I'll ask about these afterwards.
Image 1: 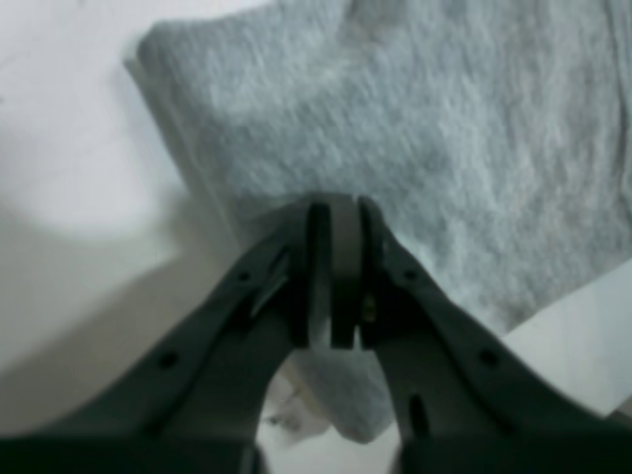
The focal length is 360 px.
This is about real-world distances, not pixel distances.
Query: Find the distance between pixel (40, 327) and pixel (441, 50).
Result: 174mm
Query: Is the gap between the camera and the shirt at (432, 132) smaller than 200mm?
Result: yes
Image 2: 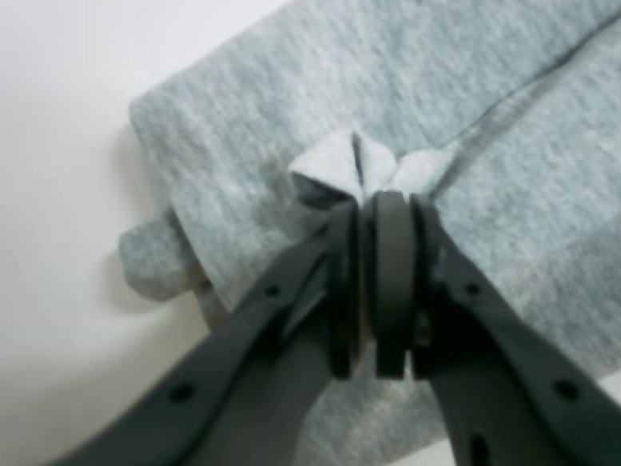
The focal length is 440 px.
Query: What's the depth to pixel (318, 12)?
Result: 155mm
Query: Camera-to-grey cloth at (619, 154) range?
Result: 123mm
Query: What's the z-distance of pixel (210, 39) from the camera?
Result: 176mm
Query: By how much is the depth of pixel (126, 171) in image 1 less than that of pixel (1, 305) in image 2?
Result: 87mm
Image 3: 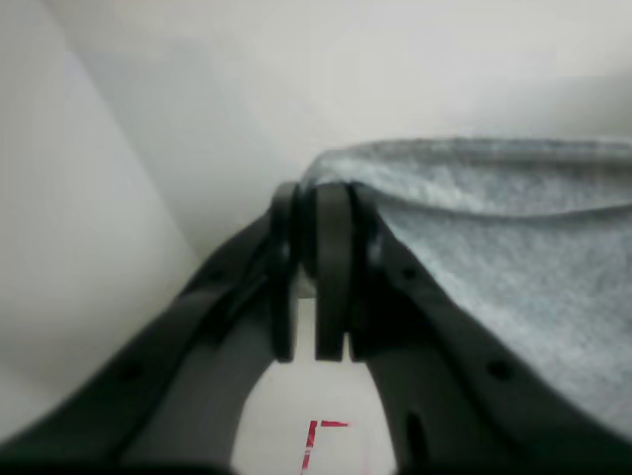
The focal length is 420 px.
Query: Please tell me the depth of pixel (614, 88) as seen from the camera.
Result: 386mm
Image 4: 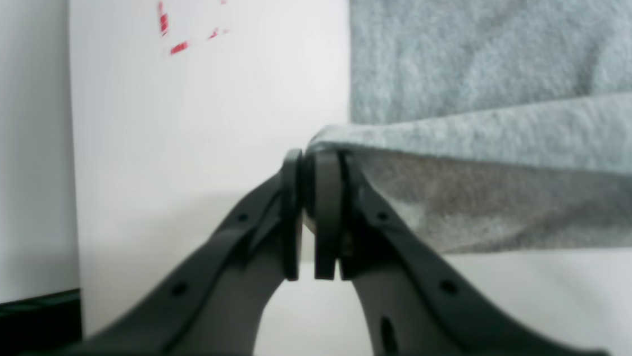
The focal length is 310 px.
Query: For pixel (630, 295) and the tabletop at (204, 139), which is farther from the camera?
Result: the tabletop at (204, 139)
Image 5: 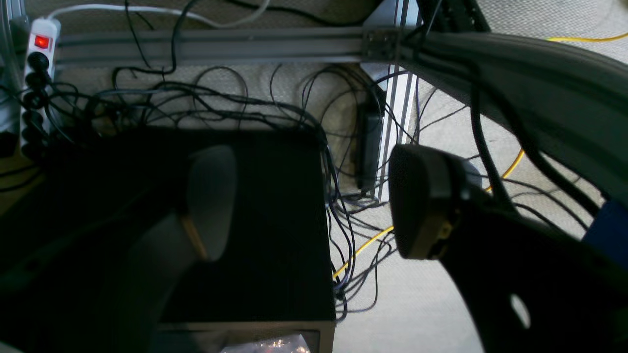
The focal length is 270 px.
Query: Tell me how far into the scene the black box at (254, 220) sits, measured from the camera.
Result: 355mm
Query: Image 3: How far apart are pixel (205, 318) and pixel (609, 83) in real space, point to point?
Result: 457mm
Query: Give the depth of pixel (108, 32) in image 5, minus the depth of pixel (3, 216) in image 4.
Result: 86mm
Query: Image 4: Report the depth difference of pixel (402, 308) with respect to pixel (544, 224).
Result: -107mm
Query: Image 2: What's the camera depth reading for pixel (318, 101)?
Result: 155mm
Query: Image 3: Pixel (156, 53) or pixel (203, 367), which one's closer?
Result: pixel (203, 367)
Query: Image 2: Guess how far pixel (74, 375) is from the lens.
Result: 207mm
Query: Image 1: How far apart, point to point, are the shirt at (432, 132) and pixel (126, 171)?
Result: 112mm
